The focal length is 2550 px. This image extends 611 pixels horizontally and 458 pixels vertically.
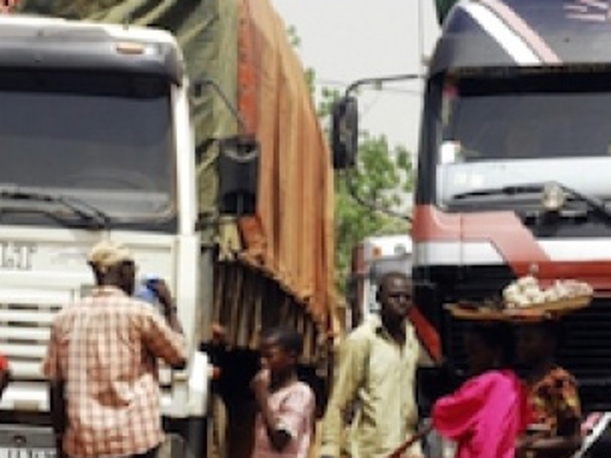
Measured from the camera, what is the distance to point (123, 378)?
9984 mm

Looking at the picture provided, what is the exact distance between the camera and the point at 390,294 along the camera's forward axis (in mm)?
11604

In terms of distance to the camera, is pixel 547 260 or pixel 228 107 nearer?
pixel 547 260

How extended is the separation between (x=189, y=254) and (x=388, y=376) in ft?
3.68

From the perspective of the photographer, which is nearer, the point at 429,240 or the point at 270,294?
the point at 429,240

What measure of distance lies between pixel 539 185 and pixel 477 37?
29.8 inches

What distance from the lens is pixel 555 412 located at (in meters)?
9.09

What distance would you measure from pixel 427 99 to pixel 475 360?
8.66 ft

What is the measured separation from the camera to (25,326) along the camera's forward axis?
10904mm

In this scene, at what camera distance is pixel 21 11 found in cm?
1228

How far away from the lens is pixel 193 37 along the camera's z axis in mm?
12534

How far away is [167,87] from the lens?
11.3m

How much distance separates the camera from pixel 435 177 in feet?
36.6

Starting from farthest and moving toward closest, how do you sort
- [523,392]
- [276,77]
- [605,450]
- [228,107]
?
[276,77], [228,107], [605,450], [523,392]

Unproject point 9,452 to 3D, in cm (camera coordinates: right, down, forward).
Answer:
(-126, 95, 1078)

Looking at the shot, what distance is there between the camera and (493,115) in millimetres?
11212

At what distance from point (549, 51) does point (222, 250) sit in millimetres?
2210

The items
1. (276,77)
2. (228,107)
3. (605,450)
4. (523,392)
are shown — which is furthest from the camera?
(276,77)

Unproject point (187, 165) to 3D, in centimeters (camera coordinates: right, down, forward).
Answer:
(-52, -28, 1127)

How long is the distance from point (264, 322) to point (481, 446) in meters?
6.16

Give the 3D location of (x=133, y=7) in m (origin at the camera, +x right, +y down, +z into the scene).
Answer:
(-0.83, -1.08, 12.35)

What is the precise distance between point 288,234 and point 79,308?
225 inches

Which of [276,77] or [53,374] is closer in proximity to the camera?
[53,374]
